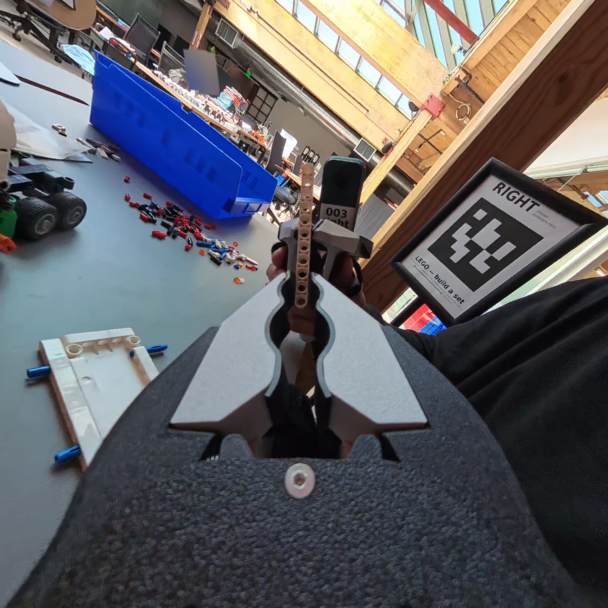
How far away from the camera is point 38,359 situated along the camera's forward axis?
14.1cm

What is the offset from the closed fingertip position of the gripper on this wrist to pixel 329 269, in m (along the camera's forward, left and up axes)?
(0.041, -0.020, 0.012)

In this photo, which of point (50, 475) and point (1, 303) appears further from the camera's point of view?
point (1, 303)

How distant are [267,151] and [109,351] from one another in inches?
218.84

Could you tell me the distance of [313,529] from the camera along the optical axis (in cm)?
4.4

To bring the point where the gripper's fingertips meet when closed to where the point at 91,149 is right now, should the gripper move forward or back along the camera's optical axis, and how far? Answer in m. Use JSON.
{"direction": "forward", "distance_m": 0.204}

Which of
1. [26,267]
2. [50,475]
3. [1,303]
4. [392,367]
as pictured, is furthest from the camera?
[26,267]

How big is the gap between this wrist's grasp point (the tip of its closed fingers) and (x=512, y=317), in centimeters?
30.3

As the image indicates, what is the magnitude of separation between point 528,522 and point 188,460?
2.70 inches

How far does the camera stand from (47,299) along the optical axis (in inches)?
6.64

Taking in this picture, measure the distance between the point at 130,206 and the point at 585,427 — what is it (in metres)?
0.48

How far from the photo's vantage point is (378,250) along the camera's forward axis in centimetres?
80.7

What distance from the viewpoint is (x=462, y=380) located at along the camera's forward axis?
318 mm

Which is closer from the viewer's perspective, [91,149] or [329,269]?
[329,269]

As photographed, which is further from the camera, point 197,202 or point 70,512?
point 197,202

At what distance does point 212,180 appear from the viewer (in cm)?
42.7

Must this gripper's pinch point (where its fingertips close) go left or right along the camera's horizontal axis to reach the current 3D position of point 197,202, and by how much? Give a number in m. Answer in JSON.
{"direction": "left", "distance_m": 0.189}

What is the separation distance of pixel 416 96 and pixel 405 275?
5.32m

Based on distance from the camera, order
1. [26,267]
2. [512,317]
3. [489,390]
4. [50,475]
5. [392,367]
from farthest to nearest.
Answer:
[512,317]
[489,390]
[26,267]
[50,475]
[392,367]

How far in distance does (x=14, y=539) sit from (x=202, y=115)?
3639mm

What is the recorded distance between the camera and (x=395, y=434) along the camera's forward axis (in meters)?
0.06

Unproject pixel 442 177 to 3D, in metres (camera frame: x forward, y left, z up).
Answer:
(0.709, -0.384, 0.352)

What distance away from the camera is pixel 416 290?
64.2 cm

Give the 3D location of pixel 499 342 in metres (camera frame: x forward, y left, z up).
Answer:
(0.303, -0.233, -0.046)

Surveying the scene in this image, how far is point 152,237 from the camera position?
0.30 m

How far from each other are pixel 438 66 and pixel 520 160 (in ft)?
17.12

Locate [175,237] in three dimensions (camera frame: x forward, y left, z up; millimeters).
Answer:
(329, 165, 86)
